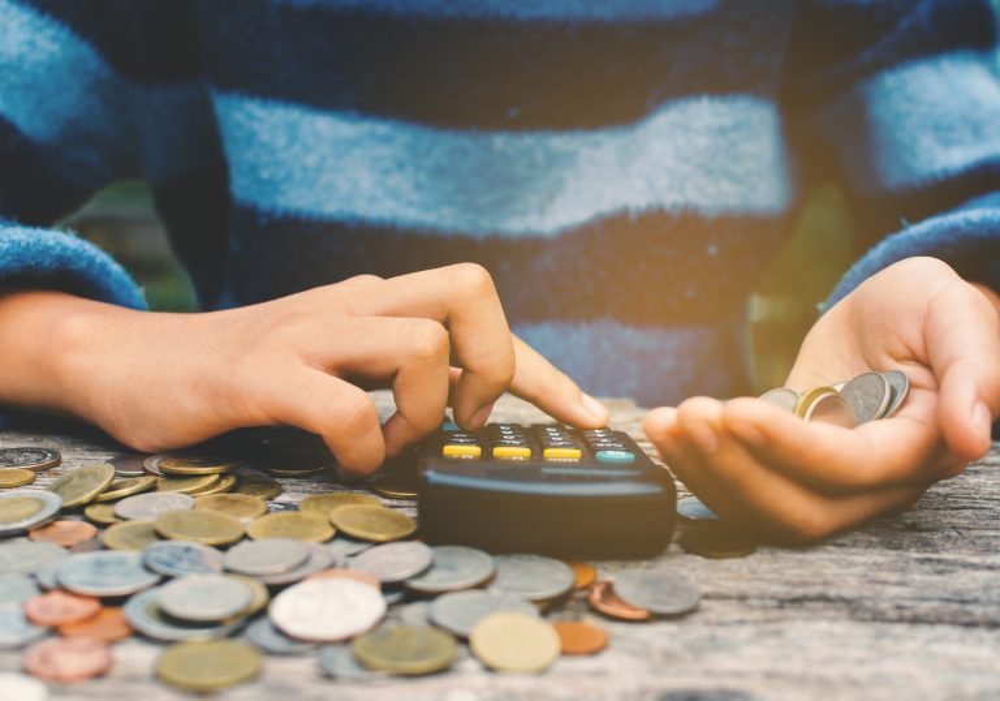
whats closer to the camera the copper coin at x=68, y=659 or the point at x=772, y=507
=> the copper coin at x=68, y=659
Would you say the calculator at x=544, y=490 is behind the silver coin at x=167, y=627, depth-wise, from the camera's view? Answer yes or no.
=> yes
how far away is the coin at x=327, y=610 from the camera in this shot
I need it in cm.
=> approx. 24.2 cm
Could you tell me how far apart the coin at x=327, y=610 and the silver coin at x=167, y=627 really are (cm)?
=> approx. 3.3 cm
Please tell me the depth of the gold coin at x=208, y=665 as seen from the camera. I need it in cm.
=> approx. 22.0 cm
